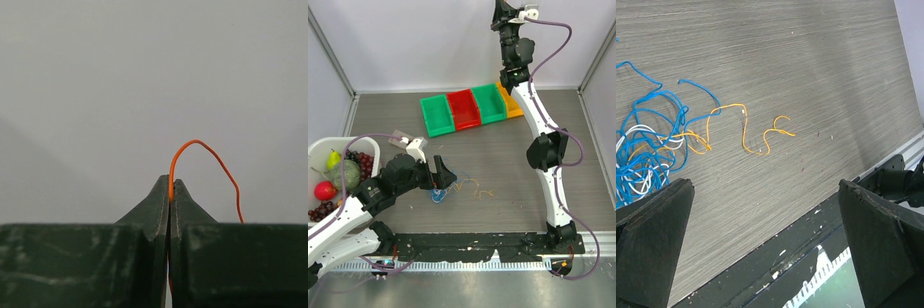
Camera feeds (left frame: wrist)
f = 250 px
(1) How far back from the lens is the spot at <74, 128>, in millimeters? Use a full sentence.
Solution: Along the camera's viewing axis, the spot at <74, 128> is 356 mm out.
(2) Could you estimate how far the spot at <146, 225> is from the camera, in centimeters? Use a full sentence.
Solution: Looking through the camera, the spot at <146, 225> is about 8.1 cm away.
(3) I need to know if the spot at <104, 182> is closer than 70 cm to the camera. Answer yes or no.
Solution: yes
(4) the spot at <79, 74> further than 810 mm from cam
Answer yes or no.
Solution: no
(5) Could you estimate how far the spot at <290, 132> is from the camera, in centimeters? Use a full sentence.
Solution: The depth of the spot at <290, 132> is 24.9 cm.
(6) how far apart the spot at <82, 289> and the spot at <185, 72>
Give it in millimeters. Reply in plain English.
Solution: Straight-line distance, the spot at <82, 289> to the spot at <185, 72>: 278 mm.
